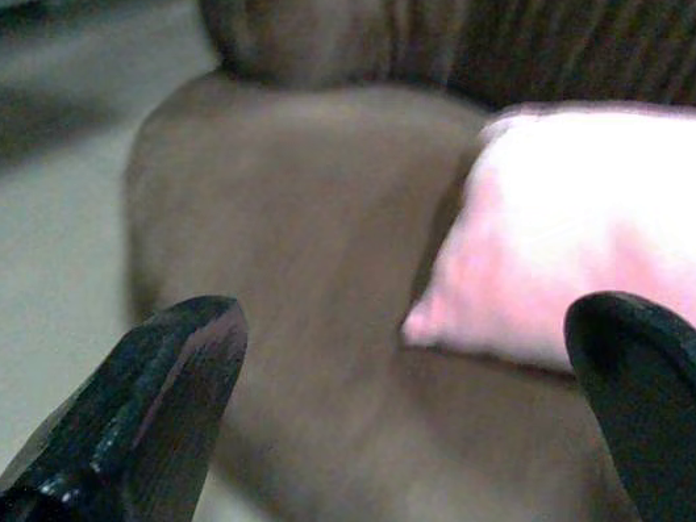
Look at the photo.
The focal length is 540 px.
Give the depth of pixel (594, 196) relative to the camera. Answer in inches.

roughly 13.7 inches

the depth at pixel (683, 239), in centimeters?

roughly 32.1 centimeters

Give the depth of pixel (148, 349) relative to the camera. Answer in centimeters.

roughly 7.4 centimeters

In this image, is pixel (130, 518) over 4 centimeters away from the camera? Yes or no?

yes

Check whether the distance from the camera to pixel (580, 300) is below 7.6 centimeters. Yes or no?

no

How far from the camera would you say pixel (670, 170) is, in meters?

roughly 0.352 meters

